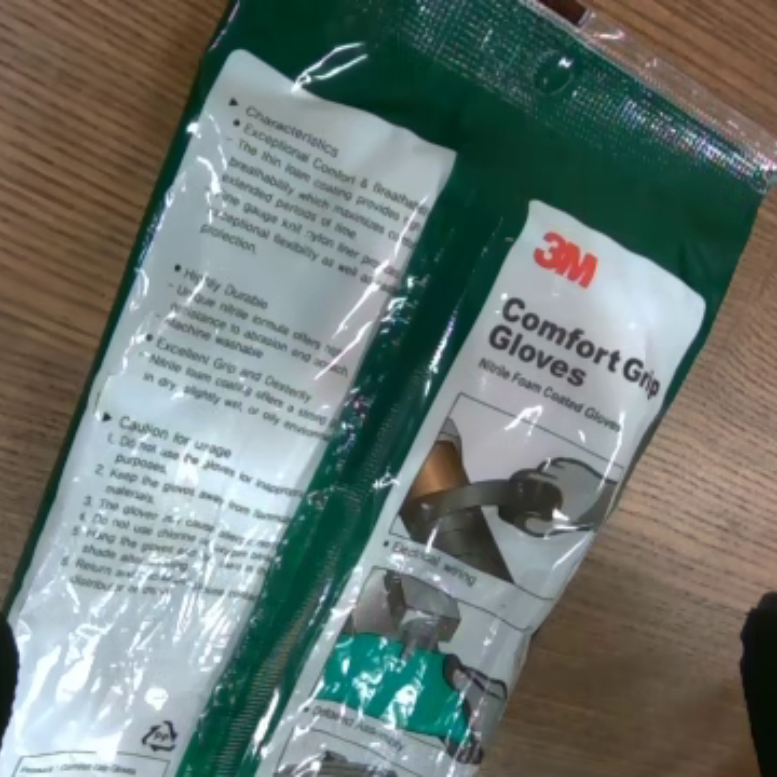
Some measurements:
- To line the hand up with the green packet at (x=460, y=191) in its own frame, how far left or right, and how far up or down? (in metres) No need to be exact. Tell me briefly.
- It's 0.02 m right and 0.04 m up.
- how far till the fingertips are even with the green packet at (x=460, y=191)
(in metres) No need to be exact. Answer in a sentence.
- The approach-axis offset between the TCP and the green packet is 0.08 m.
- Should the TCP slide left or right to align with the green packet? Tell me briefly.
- The green packet is positioned to the gripper's right.
